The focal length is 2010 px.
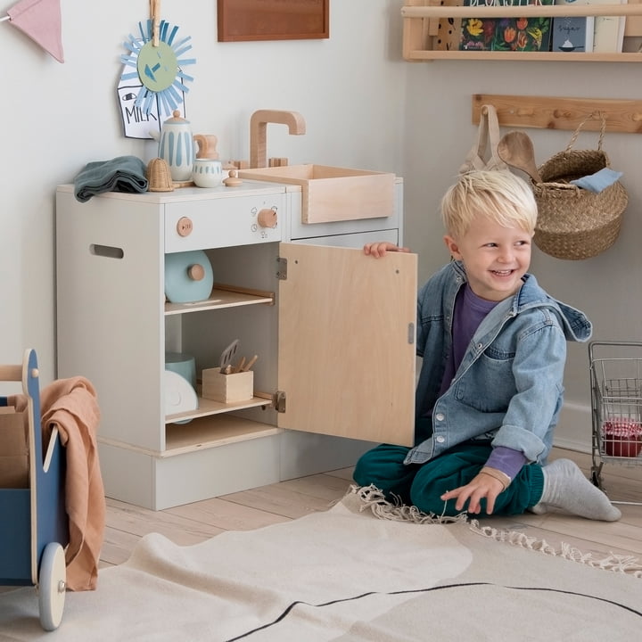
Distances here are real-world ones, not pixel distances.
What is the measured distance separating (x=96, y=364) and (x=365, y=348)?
0.58 m

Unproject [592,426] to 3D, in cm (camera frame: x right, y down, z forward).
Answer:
(61, 24, 452)

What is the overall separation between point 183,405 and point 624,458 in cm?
94

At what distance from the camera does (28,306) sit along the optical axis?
14.2ft

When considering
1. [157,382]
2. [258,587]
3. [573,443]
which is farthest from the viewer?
[573,443]

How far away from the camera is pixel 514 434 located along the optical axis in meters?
3.91

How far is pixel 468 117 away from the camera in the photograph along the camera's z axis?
537cm

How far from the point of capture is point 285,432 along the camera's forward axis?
456 centimetres

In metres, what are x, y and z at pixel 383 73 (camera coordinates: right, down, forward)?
(0.17, -0.68, 5.52)

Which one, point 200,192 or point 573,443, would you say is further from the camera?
point 573,443

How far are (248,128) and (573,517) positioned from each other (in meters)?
1.42

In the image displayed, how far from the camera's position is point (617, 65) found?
4779 millimetres

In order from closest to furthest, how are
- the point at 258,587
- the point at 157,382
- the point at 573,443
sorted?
the point at 258,587 → the point at 157,382 → the point at 573,443

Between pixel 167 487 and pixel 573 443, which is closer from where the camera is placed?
pixel 167 487

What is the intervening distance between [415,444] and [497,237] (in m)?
0.54

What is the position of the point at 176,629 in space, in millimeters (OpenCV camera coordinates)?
(-223, 475, 3102)

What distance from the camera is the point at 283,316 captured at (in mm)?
4434

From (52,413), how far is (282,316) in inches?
50.6

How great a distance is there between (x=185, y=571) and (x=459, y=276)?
117 cm

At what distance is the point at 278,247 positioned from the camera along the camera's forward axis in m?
4.43

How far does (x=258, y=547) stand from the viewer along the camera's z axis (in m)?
3.74

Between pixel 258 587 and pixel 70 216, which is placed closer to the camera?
pixel 258 587

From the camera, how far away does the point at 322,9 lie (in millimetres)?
5162
